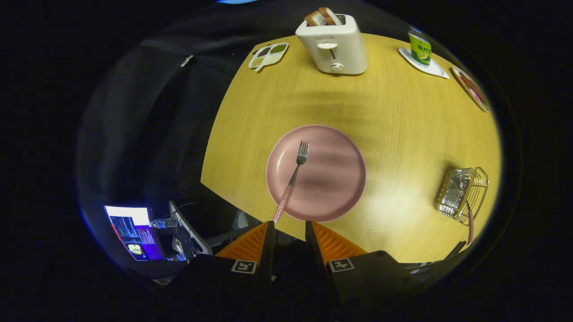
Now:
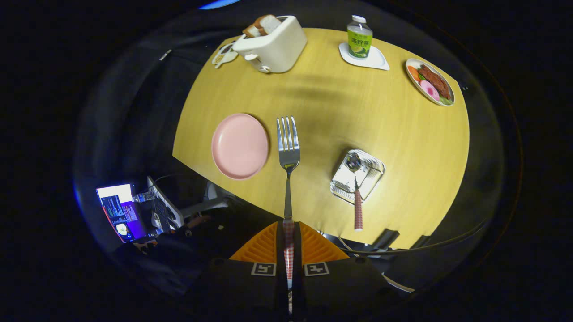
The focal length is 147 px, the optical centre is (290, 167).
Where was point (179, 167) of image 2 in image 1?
[208, 196]
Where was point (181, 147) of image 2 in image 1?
[213, 172]
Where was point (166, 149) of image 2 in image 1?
[193, 174]
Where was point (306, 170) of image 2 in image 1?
[410, 202]
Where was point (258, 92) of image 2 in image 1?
[329, 98]
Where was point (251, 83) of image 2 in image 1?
[315, 87]
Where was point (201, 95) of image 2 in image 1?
[239, 105]
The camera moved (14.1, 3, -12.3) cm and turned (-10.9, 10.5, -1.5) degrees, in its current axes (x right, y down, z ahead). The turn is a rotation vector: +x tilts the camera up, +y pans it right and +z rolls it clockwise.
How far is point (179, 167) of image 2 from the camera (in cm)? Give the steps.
Same point in image 1: (208, 196)
Lens distortion: too large to triangulate
Depth by eye ≈ 97.4 cm
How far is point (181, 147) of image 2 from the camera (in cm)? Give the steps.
Same point in image 1: (213, 172)
Lens distortion: too large to triangulate
Depth by eye ≈ 52.3 cm
